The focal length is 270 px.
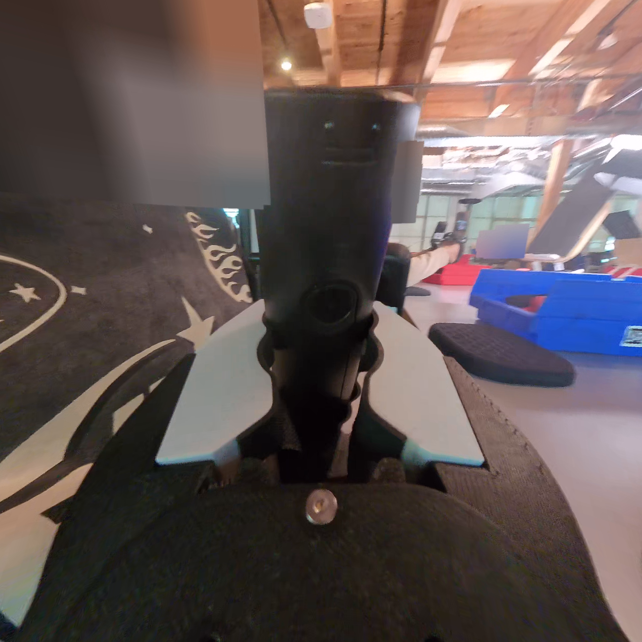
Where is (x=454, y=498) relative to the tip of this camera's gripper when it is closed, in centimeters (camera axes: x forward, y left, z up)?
(-9.0, -2.7, -4.4)

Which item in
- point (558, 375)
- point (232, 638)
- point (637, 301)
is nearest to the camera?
point (232, 638)

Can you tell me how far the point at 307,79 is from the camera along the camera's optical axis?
13.324 feet

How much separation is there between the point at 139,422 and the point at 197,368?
0.02m

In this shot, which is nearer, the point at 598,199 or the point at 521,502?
the point at 521,502

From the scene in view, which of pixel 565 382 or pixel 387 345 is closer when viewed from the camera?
pixel 387 345

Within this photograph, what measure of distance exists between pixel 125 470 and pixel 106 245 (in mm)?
175

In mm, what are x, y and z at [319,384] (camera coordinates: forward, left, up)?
(115, 1, -27)

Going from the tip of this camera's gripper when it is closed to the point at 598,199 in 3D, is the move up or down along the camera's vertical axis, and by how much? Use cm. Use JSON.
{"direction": "up", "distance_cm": 43.2}

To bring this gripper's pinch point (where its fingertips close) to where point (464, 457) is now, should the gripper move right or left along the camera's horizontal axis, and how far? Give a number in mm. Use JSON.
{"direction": "right", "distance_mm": 34}

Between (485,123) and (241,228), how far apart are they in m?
5.06

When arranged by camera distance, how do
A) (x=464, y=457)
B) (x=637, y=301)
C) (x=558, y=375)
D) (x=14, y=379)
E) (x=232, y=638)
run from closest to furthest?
(x=232, y=638)
(x=464, y=457)
(x=14, y=379)
(x=558, y=375)
(x=637, y=301)

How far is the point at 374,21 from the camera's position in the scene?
3.12 m

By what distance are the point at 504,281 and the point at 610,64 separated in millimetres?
5633

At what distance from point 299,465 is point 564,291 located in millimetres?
407

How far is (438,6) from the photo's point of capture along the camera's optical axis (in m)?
2.73

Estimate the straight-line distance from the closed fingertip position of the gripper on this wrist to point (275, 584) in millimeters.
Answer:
115

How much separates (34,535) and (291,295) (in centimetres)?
11.9

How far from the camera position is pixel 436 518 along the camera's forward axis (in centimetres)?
4.9

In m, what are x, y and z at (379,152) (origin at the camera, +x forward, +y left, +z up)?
(0.066, -0.014, 0.041)

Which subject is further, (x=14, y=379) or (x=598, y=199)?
(x=598, y=199)

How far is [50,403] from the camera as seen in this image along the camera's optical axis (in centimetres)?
12.3

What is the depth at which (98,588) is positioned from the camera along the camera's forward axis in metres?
0.04

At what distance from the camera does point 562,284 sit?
1.140ft

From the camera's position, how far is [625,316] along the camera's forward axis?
1.172ft

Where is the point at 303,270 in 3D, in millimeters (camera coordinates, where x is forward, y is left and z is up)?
(83, 6, 16)

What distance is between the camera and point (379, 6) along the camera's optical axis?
2.92 m
